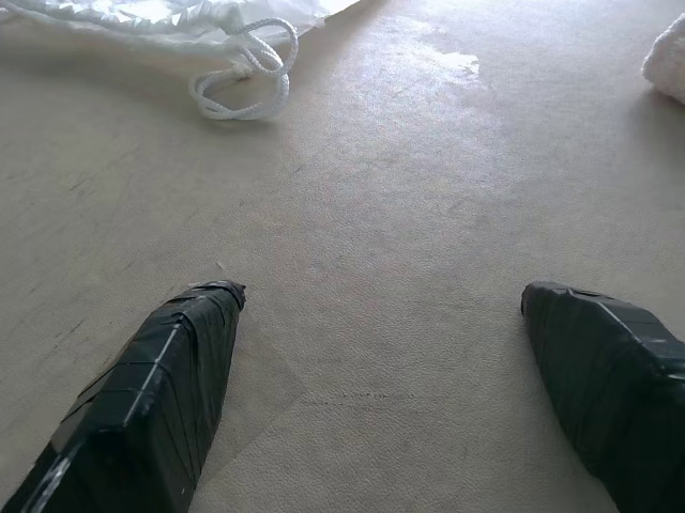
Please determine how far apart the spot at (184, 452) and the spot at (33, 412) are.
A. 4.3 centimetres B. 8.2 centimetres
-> A
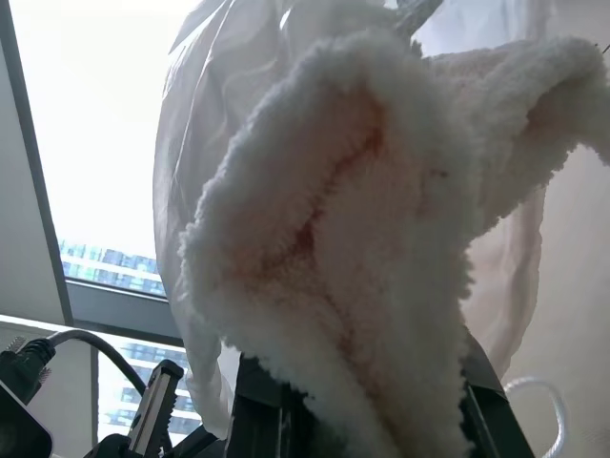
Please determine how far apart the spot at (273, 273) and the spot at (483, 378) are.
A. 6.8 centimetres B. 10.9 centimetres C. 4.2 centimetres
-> C
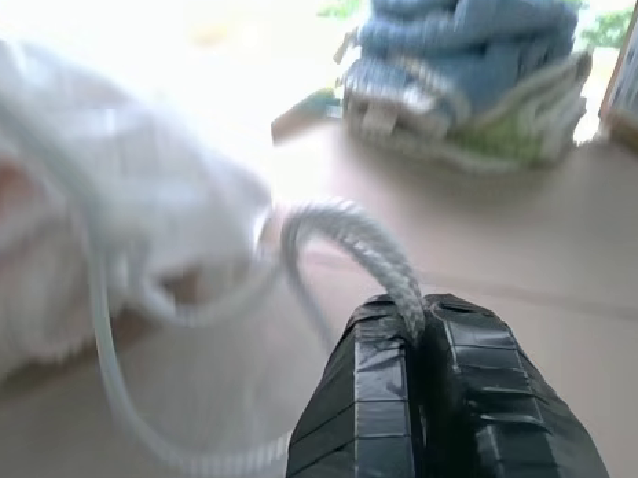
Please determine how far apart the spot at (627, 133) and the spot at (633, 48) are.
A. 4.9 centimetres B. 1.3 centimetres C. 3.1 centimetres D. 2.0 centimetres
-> A
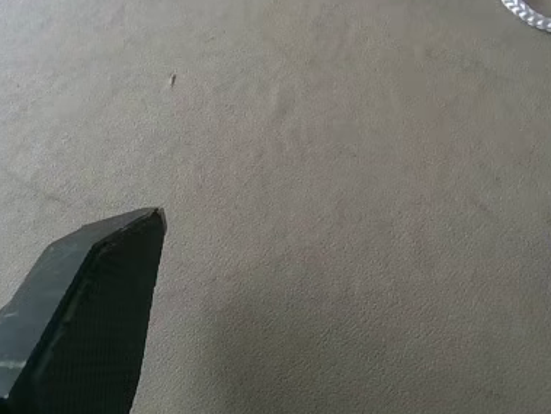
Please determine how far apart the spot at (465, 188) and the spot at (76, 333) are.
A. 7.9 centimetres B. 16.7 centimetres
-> A
